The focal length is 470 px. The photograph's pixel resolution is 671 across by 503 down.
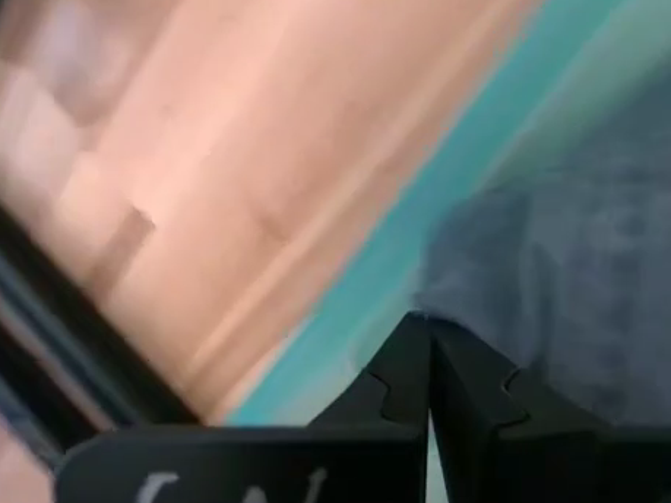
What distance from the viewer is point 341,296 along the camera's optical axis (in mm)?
175

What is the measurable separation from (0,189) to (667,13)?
276mm

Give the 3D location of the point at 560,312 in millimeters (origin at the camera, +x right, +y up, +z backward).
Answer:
(61, -16, -122)

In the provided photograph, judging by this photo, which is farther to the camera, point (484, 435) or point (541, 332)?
point (541, 332)

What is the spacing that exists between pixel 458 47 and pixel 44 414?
0.252 meters

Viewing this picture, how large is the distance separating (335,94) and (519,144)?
0.217 ft

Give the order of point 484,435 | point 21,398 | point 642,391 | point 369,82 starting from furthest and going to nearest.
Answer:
point 21,398
point 369,82
point 642,391
point 484,435

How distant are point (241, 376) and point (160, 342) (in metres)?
0.043

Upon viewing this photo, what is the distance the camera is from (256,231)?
0.622 feet

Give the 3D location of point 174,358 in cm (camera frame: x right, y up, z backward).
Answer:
(-7.1, -4.8, -21.9)

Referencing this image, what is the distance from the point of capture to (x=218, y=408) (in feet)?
0.700

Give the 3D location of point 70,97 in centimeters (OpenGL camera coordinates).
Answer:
(-11.1, 6.5, -21.3)

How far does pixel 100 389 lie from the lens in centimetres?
21.9

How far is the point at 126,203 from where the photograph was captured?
21.4 cm

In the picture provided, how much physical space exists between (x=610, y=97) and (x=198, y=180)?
149 millimetres

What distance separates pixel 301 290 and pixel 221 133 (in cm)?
6.7

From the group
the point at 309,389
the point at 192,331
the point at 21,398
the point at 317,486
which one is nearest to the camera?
the point at 317,486

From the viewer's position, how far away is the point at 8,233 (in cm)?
23.6

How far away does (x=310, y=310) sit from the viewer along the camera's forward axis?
18.2 centimetres

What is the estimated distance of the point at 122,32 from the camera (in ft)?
0.639

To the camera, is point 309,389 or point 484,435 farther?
point 309,389

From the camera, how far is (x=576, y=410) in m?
0.060

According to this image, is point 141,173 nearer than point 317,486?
No
